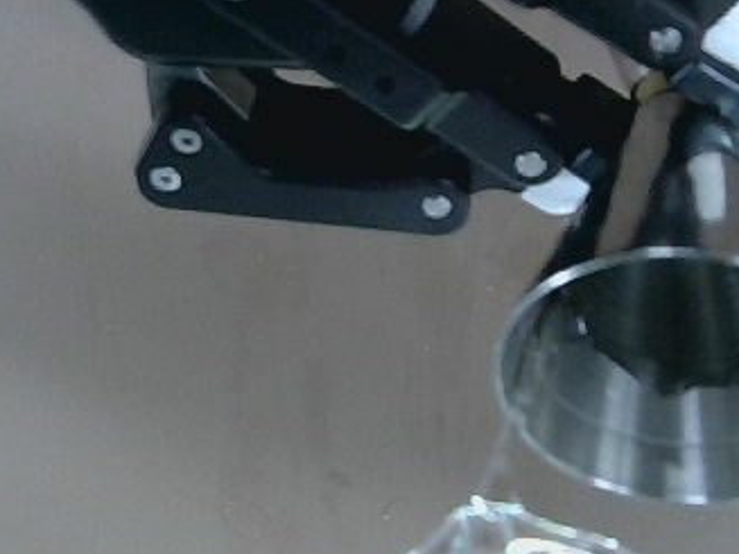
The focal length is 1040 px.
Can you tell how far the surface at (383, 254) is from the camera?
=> 46.2 centimeters.
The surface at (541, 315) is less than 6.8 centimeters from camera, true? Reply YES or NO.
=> NO.
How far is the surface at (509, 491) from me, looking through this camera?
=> 50.9 centimeters.
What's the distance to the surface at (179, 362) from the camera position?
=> 53.3 centimeters.
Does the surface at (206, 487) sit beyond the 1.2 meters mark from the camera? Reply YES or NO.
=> NO.
